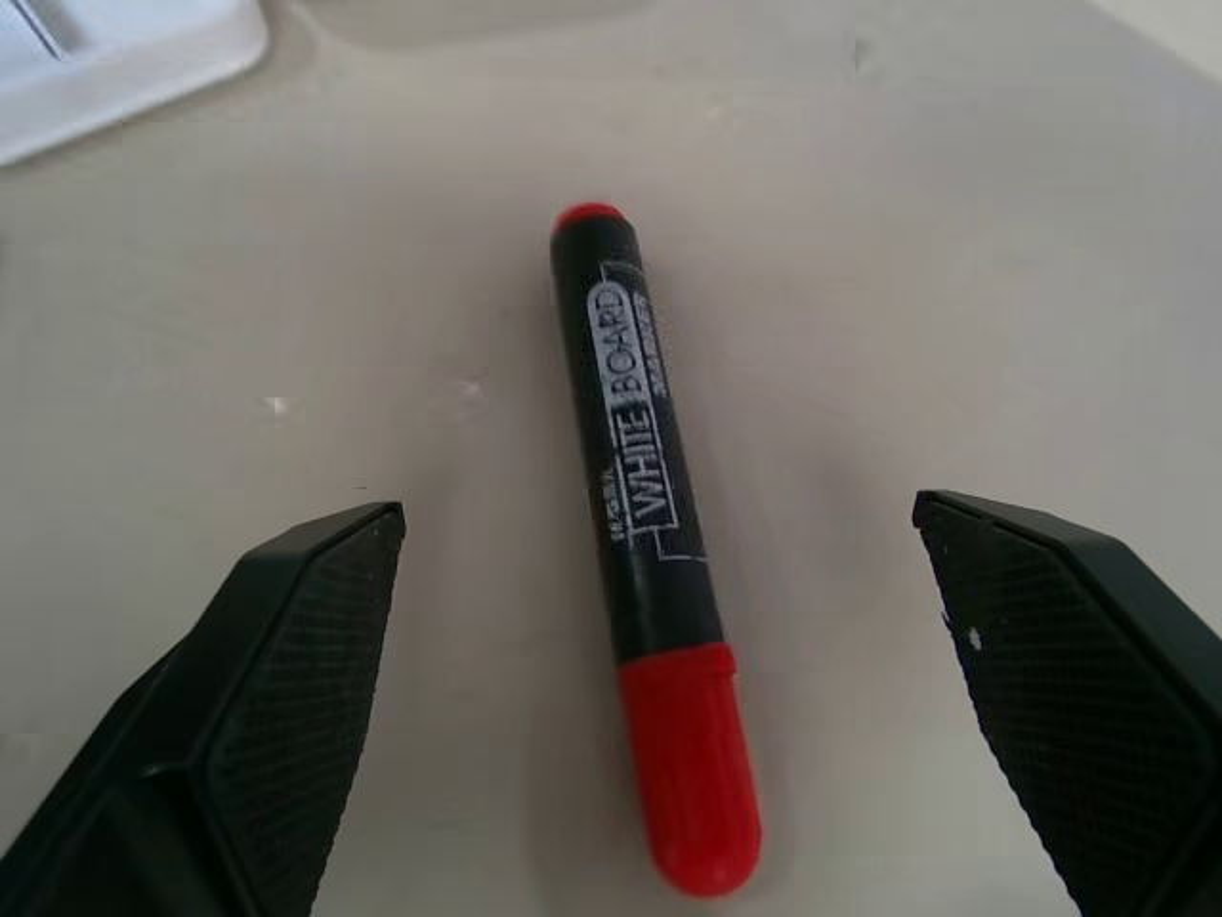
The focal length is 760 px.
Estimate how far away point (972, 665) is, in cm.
8.7
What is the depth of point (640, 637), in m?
0.118
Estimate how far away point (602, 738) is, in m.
0.125
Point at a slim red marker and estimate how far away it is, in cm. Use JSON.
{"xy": [673, 650], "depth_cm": 11.6}
